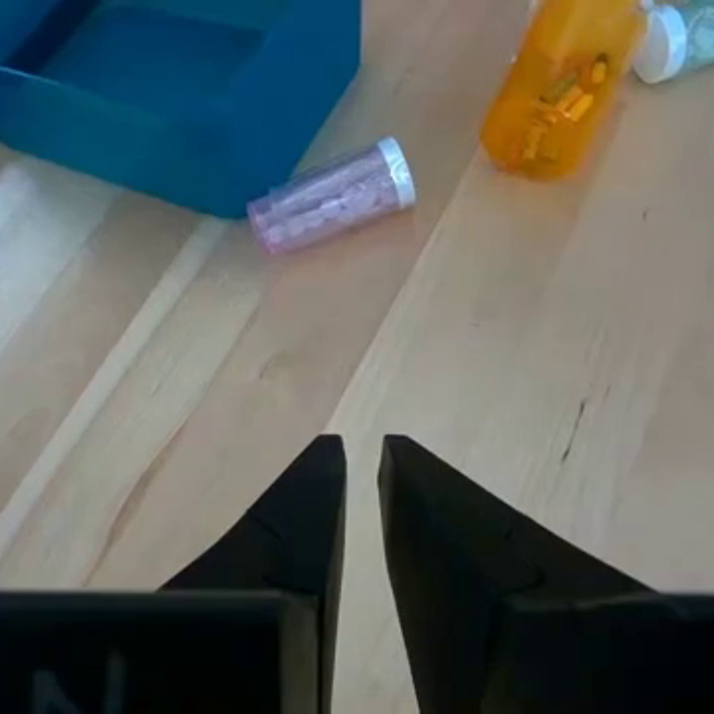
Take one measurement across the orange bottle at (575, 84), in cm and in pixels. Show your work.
Actual size ≈ 3.9 cm
Edges: (519, 58), (614, 102)
Apparent size = √((614 - 519)² + (102 - 58)²) = 105 px
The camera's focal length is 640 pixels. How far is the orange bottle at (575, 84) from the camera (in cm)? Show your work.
Depth = focal length · actual size / apparent size = 640 · 3.9 / 105 = 23.8 cm
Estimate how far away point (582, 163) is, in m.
0.251
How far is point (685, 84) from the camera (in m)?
0.258
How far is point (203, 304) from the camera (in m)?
0.257
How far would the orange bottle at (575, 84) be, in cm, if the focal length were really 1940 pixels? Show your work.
Depth = focal length · actual size / apparent size = 1940 · 3.9 / 105 = 72.1 cm
